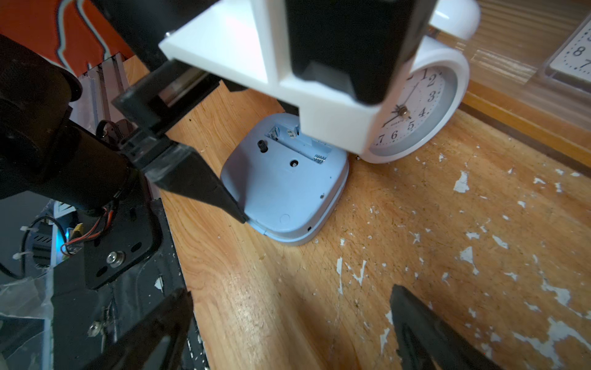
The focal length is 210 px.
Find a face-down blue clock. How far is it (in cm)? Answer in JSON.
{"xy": [287, 192], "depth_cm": 14.1}
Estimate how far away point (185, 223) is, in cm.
20.2
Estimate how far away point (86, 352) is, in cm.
16.7
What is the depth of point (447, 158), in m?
0.177
